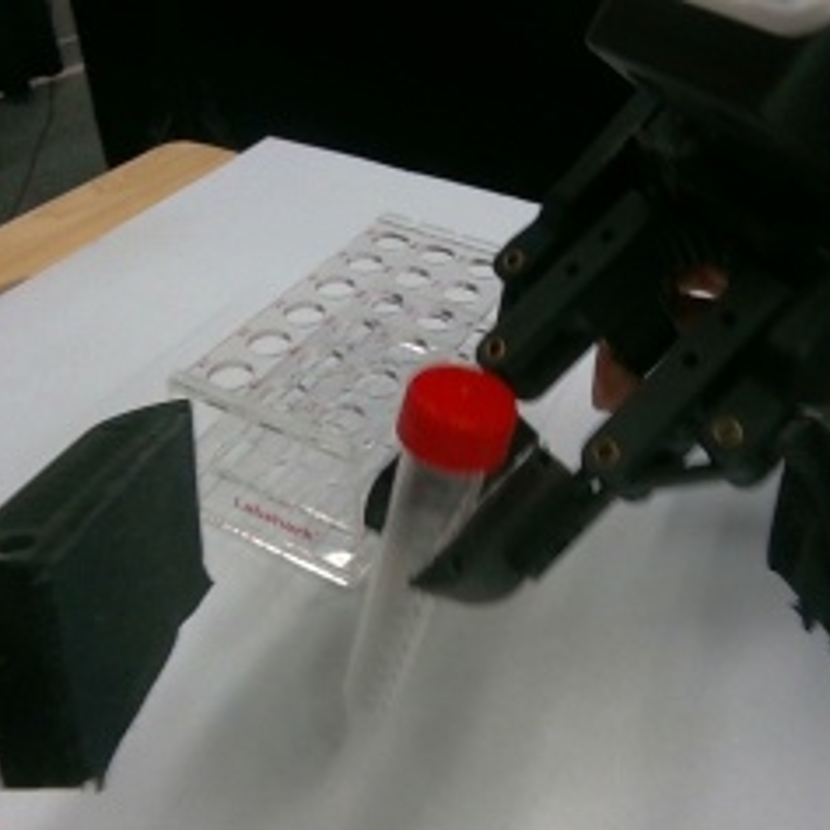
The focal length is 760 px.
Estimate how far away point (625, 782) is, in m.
0.243
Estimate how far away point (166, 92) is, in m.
1.421
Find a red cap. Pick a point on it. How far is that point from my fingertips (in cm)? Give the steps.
Where the fingertips would meet: pixel (486, 465), depth ≈ 11.2 cm
Red cap: pixel (457, 425), depth ≈ 13.0 cm
Forward = object depth - fingertip depth = 13.0 - 11.2 = 1.8 cm
Right of the fingertips ≈ -0.3 cm
Down from the fingertips ≈ -0.6 cm
Straight-line distance = sqrt(forward^2 + right^2 + down^2) = sqrt(1.8^2 + (-0.3)^2 + (-0.6)^2) = 1.9 cm
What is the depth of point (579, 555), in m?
0.313
